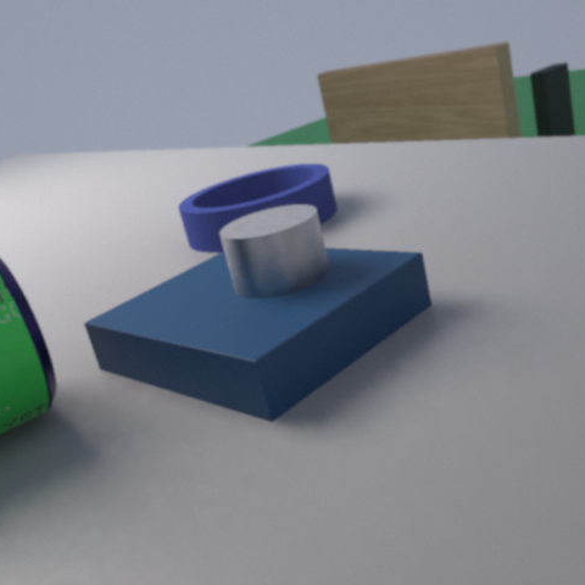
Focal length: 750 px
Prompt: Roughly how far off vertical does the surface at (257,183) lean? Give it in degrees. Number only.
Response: 0

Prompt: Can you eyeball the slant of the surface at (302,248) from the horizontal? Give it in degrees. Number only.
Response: 90

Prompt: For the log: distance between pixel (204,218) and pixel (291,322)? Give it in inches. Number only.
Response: 7.3

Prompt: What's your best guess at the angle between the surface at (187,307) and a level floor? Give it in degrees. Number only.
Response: 0

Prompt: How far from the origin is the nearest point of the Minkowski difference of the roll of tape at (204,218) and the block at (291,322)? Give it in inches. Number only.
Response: 2.4

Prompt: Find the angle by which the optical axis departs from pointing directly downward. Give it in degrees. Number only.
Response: 70

